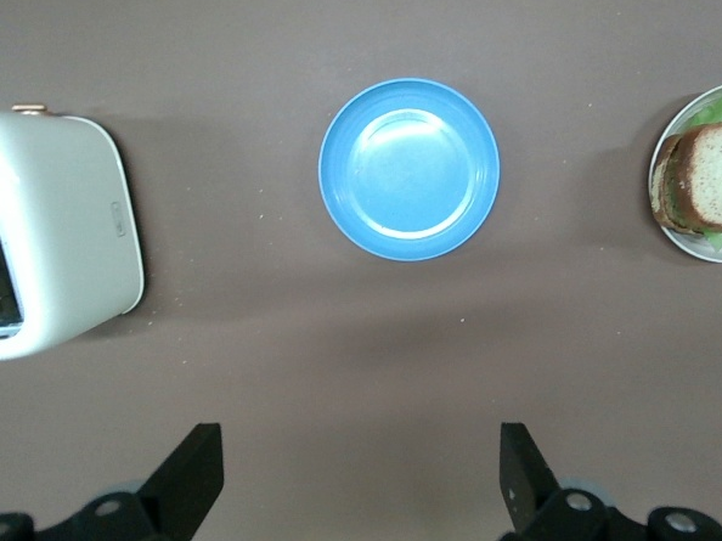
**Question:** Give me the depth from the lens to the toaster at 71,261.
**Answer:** 44 cm

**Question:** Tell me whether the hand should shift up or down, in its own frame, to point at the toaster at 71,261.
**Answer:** Up

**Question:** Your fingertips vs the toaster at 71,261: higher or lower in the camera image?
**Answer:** Lower

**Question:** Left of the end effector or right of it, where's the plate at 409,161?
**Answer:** Right

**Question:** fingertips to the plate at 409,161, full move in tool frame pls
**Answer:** Right: 3 cm, then up: 13 cm, then forward: 38 cm

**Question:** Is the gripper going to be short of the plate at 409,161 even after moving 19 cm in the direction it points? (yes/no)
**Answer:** Yes

